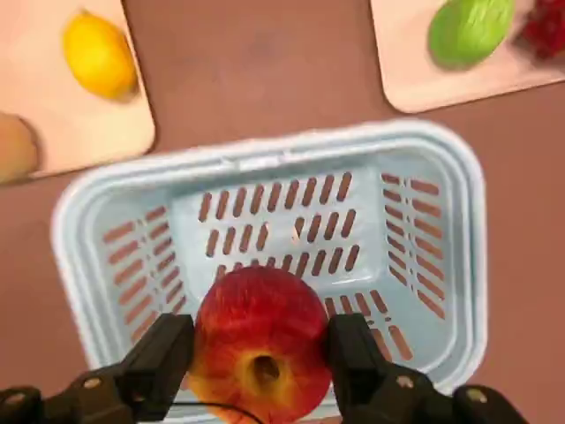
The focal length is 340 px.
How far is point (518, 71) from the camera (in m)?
0.394
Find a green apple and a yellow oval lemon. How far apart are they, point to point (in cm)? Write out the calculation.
Green apple: pixel (468, 28), depth ≈ 32.8 cm
Yellow oval lemon: pixel (97, 50), depth ≈ 33.4 cm
Offset across the image ≈ 36.3 cm
Depth offset = 33.4 - 32.8 = 0.6 cm
Straight-line distance = √(offset across the image² + depth offset²) = √(36.3² + 0.6²) = 36.3 cm
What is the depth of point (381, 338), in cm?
34.6
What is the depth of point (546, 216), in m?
0.432
